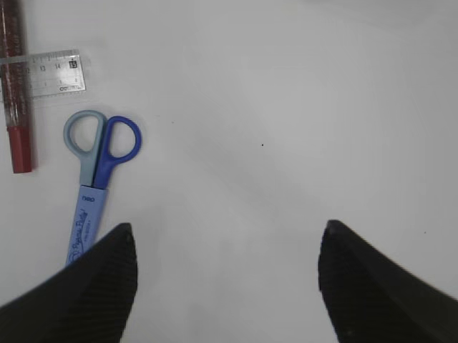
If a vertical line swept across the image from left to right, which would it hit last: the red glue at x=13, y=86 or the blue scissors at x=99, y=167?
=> The blue scissors.
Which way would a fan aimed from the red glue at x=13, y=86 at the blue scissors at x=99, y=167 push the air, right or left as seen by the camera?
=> Right.
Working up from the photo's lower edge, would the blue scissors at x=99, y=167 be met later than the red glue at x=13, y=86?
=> No.
